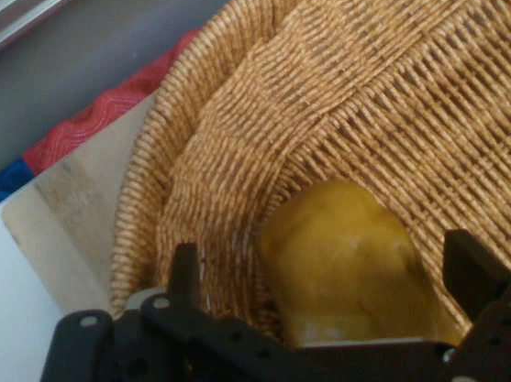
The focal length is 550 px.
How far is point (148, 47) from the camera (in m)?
0.545
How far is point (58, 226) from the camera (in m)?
0.253
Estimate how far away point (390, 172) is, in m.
0.240
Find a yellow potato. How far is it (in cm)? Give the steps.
Pixel: (347, 253)
Edges: (280, 317), (416, 247)
Span in pixels = √((416 − 280)² + (317 − 247)²) = 153 px
Actual span ≈ 5.3 cm
Depth = focal length × actual span / span in pixels = 550 × 5.3 / 153 = 19.1 cm
